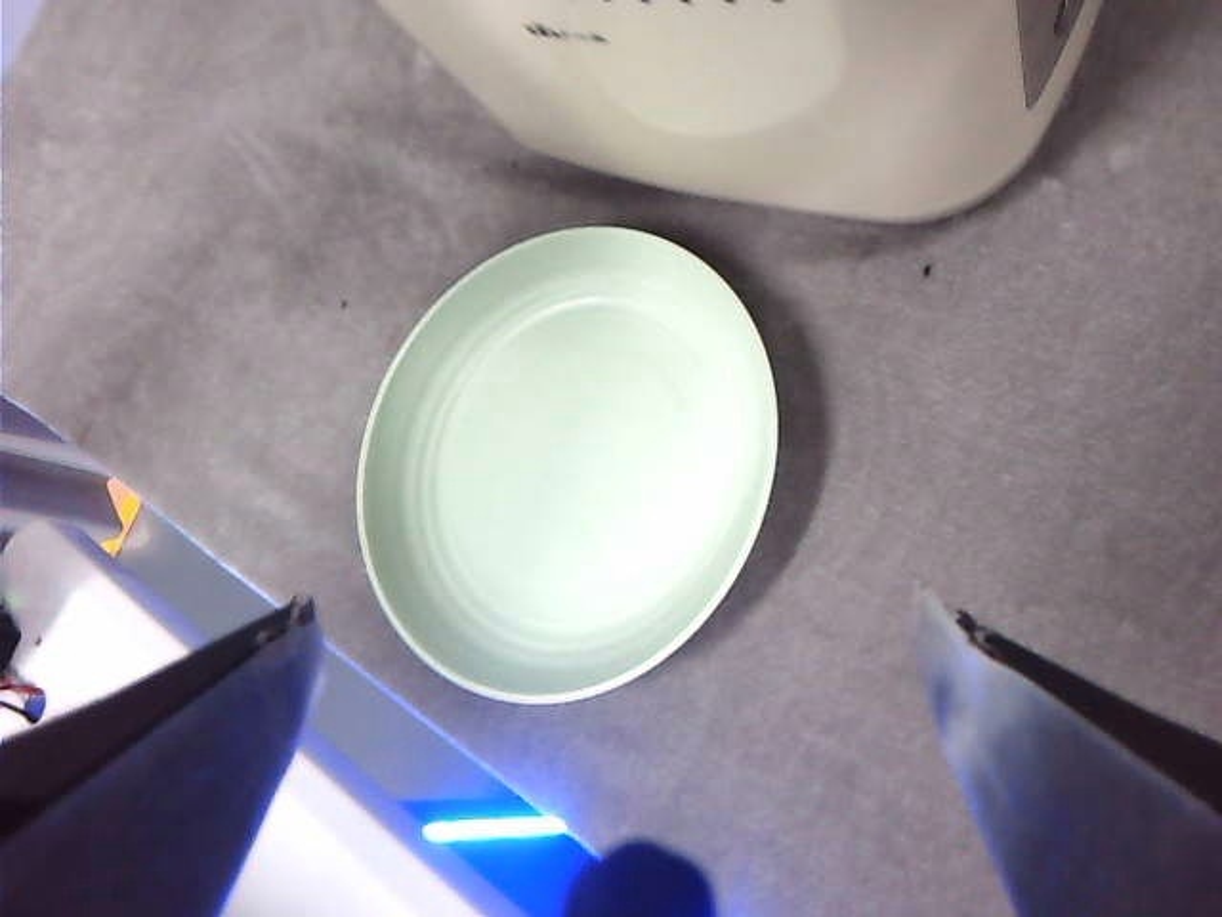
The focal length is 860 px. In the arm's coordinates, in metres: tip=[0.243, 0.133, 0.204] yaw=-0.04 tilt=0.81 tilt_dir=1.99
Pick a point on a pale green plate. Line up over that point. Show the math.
Pale green plate: pixel (569, 447)
Where the gripper would land: (854, 698)
Offset right in the picture ≈ -0.112 m
Offset up in the picture ≈ 0.106 m
Picture right, in the arm's axes = (cos(yaw), sin(yaw)) = (cos(-0.04), sin(-0.04)) = (0.999, -0.040)
Picture up, in the arm's axes = (-sin(yaw), cos(yaw)) = (0.040, 0.999)
Move = offset right × picture right + offset up × picture up = -0.112 × (0.999, -0.040) + 0.106 × (0.040, 0.999) = (-0.108, 0.110) m
Goal = tip + move = (0.243, 0.133) + (-0.108, 0.110) = (0.135, 0.243) m
Distance to move = √((-0.108)² + 0.110²) = 0.154 m
Lined up before moving (within 0.02 m)? 0.154 ≥ 0.02, so no
